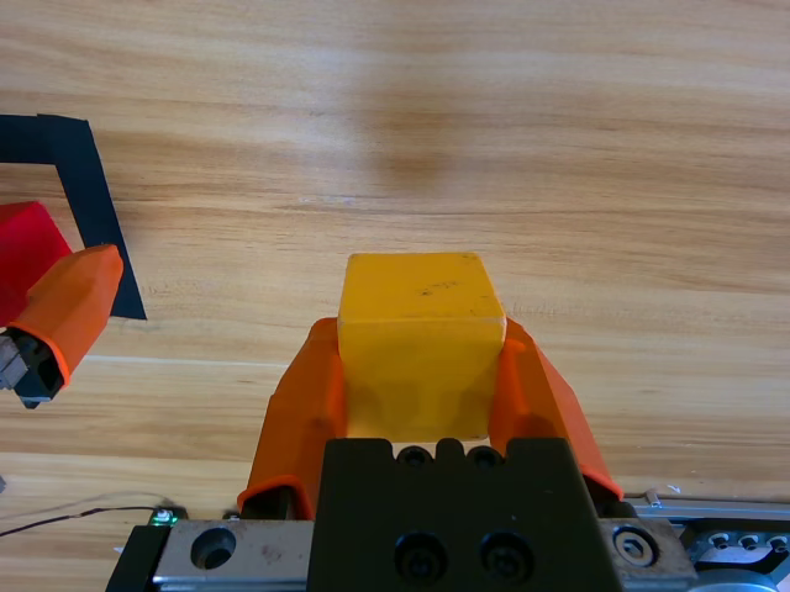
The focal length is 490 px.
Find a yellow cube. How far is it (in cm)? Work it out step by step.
Position in the image: (421, 320)
Edges: (340, 347), (501, 347)
Apparent size = 501 - 340 = 161 px
True size ≈ 4.0 cm
Depth = focal length × true size / apparent size = 490 × 4.0 / 161 = 12.2 cm
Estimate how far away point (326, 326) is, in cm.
13.6
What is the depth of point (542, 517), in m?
0.069
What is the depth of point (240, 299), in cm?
24.6
